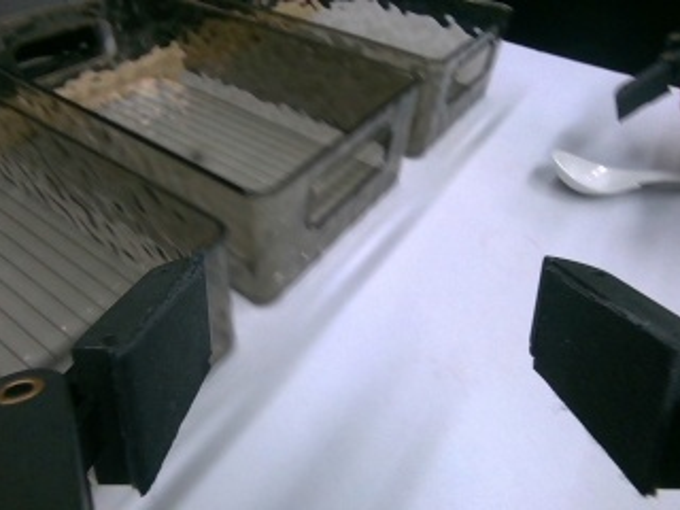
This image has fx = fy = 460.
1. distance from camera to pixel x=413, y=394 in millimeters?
About 219 millimetres.
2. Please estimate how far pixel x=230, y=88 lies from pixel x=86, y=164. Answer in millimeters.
roughly 199 millimetres
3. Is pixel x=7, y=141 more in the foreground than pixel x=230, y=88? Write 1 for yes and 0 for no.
1
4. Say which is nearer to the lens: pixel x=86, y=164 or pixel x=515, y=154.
I'd say pixel x=86, y=164.
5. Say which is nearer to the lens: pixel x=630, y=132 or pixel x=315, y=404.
The closer one is pixel x=315, y=404.
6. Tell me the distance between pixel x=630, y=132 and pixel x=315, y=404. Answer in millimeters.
Close to 375 millimetres.
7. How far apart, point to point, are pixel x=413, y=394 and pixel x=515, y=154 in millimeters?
They're about 236 millimetres apart.
